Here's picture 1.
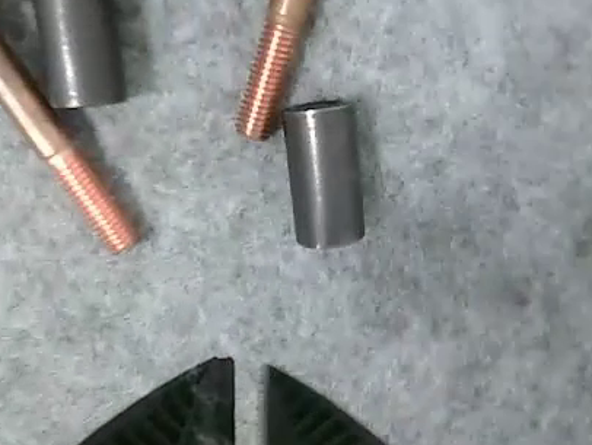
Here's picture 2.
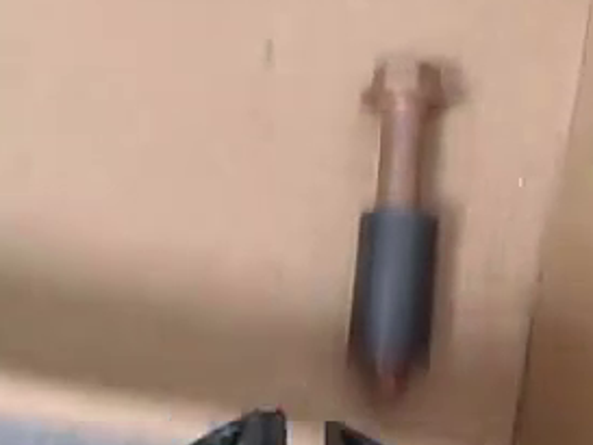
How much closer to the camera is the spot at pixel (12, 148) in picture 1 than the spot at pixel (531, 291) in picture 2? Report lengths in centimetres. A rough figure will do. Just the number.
6
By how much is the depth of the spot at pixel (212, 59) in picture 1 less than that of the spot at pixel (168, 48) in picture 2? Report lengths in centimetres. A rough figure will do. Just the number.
7
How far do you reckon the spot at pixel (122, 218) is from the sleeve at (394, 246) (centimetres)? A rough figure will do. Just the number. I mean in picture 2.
6
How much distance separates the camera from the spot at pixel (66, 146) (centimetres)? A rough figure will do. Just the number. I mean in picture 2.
23
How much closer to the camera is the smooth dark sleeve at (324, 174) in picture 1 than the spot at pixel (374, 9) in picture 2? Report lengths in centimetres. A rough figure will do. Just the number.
8
